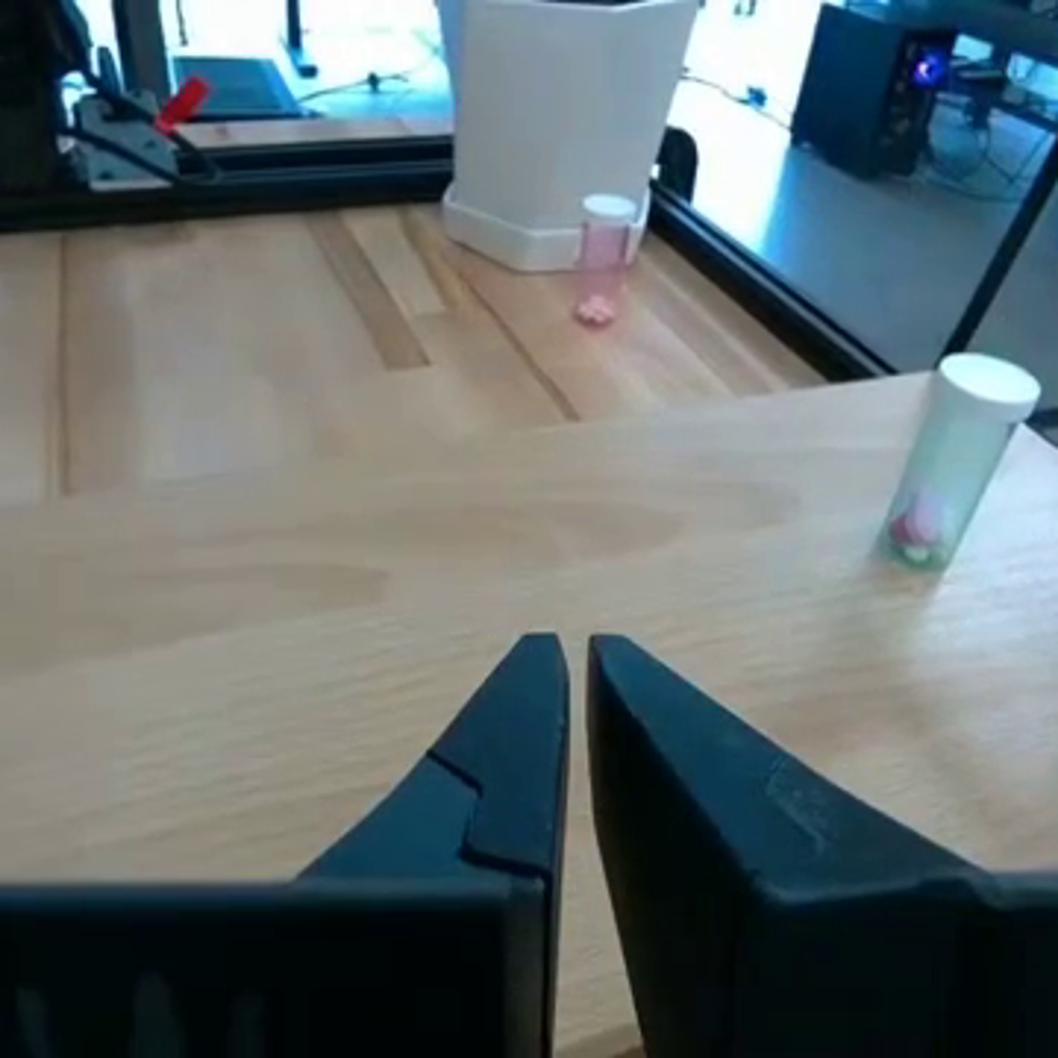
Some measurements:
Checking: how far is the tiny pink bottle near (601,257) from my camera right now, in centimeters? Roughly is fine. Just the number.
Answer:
48
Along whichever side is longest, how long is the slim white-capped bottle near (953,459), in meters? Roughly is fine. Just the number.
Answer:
0.06
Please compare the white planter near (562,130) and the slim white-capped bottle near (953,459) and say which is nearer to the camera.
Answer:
slim white-capped bottle
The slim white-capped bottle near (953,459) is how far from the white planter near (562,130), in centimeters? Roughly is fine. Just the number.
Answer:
31
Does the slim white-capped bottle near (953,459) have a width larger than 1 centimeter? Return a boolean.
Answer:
True
